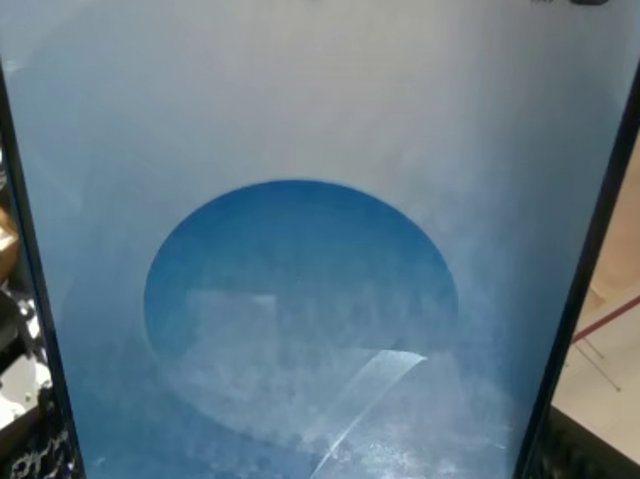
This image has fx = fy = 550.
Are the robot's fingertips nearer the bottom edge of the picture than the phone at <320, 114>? yes
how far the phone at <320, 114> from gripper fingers about 5.6 centimeters
